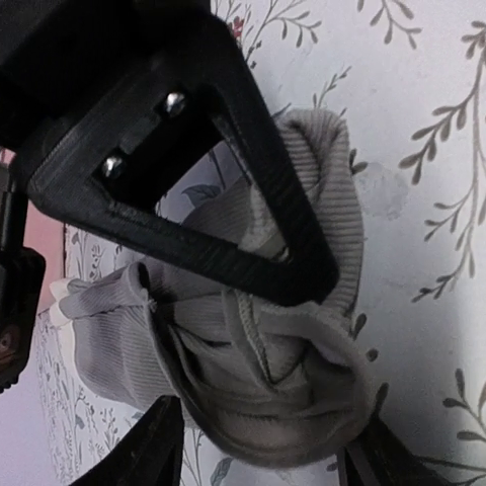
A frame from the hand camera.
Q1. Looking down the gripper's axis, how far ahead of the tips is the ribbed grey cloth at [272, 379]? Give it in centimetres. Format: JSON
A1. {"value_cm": 0.9}

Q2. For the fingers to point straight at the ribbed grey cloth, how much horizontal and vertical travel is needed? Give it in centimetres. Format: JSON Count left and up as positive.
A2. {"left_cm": -0.4, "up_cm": 0.6}

